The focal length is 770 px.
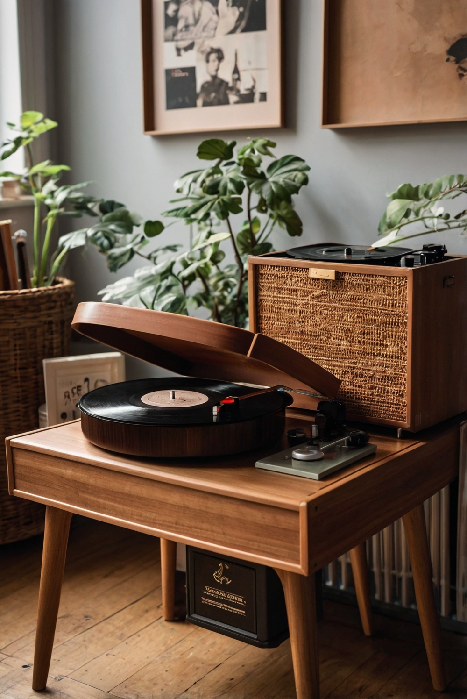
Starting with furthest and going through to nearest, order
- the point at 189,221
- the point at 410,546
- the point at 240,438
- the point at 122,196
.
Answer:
the point at 122,196 → the point at 189,221 → the point at 410,546 → the point at 240,438

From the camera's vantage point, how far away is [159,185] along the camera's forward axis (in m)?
2.38

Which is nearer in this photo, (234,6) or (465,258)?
(465,258)

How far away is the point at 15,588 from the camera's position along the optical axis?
2.14 metres

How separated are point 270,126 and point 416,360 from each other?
93 centimetres

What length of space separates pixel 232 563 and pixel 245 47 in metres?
1.36

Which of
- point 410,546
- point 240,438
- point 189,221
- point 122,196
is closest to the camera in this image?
point 240,438

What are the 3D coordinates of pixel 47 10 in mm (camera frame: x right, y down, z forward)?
(-609, -1107, 2502)

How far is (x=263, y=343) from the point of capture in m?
1.27

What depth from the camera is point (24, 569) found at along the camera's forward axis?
2.24 meters

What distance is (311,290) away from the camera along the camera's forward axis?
1.54 m

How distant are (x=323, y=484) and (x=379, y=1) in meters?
1.23

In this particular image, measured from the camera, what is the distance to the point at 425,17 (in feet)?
5.81

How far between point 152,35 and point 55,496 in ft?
4.78

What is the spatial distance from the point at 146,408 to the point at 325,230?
2.85 feet

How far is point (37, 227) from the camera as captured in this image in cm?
235

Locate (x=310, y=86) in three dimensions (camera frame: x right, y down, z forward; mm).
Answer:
(202, -689, 2004)

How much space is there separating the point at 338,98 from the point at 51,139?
3.66 feet

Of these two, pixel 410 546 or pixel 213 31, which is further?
pixel 213 31

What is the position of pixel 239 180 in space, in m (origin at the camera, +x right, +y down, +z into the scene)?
(0.01, -0.41, 1.86)

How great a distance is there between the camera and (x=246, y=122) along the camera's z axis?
2.13 meters

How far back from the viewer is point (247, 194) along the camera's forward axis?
2148 millimetres
